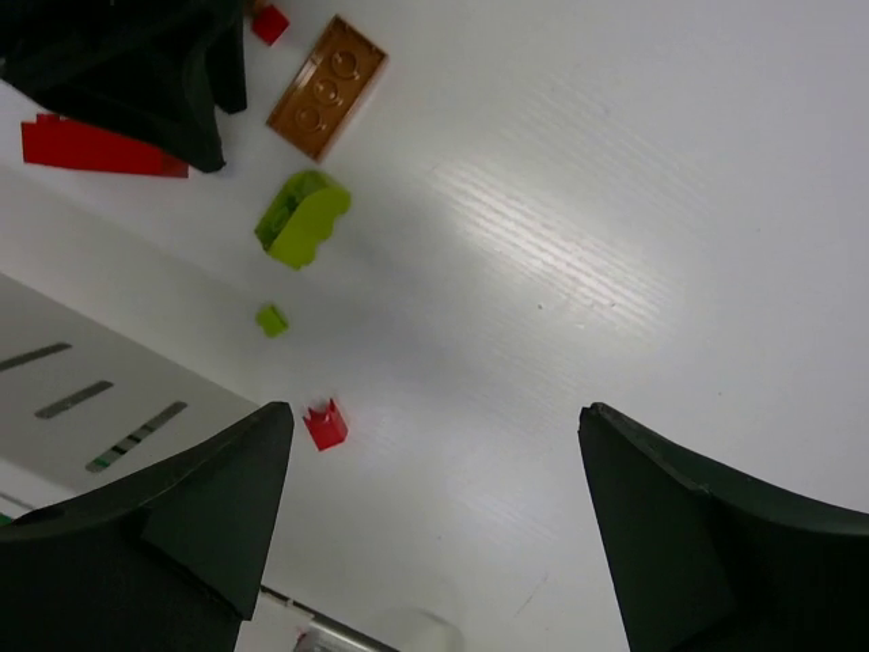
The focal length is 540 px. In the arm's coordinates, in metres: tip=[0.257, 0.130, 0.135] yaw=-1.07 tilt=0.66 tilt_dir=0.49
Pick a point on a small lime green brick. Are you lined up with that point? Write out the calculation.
Small lime green brick: at (273, 322)
Spot straight below the gripper: (434, 317)
Error right in the image ≈ -0.089 m
Error up in the image ≈ -0.002 m
Image right, in the arm's axes = (cos(yaw), sin(yaw)) = (cos(-1.07), sin(-1.07)) = (0.480, -0.877)
Image up, in the arm's axes = (-sin(yaw), cos(yaw)) = (0.877, 0.480)
Move = error right × image right + error up × image up = -0.089 × (0.480, -0.877) + (-0.002) × (0.877, 0.480) = (-0.044, 0.077) m
Target = tip + move = (0.257, 0.130) + (-0.044, 0.077) = (0.213, 0.207) m
Distance to move = √((-0.044)² + 0.077²) = 0.089 m
Lined up (within 0.02 m)? 0.089 ≥ 0.02, so no
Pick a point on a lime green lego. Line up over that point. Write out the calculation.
Lime green lego: at (312, 200)
Spot straight below the gripper: (434, 317)
Error right in the image ≈ -0.058 m
Error up in the image ≈ 0.063 m
Image right, in the arm's axes = (cos(yaw), sin(yaw)) = (cos(-1.07), sin(-1.07)) = (0.480, -0.877)
Image up, in the arm's axes = (-sin(yaw), cos(yaw)) = (0.877, 0.480)
Move = error right × image right + error up × image up = -0.058 × (0.480, -0.877) + 0.063 × (0.877, 0.480) = (0.027, 0.081) m
Target = tip + move = (0.257, 0.130) + (0.027, 0.081) = (0.284, 0.211) m
Distance to move = √(0.027² + 0.081²) = 0.085 m
Lined up to begin with (within 0.02 m)? 0.085 ≥ 0.02, so no
